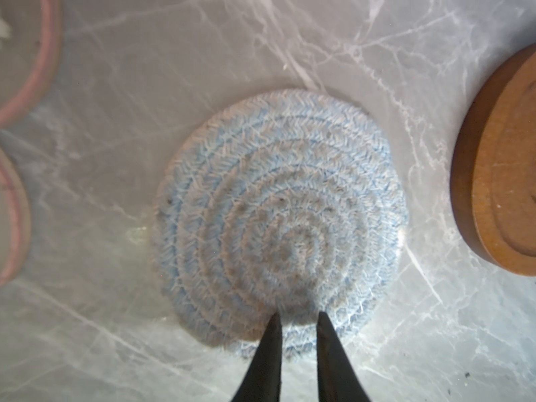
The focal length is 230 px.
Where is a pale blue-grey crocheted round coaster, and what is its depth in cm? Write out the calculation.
Location: (282, 215)
Opposite edges: (155, 263), (401, 186)
Apparent size = √((401 − 155)² + (263 − 186)²) = 258 px
True size ≈ 10.2 cm
Depth = focal length × true size ÷ apparent size = 230 × 10.2 ÷ 258 = 9.1 cm
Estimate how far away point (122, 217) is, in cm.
8.1
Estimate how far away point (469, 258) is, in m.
0.121
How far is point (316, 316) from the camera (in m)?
0.099
